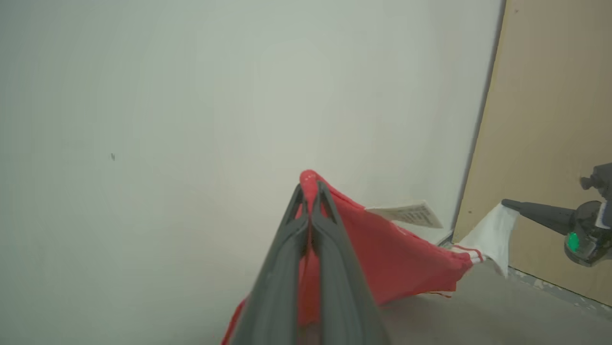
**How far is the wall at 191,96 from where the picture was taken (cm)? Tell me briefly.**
I'd estimate 35.9 cm.

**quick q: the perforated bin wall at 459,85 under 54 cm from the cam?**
No perforated bin wall in view, so I can't say.

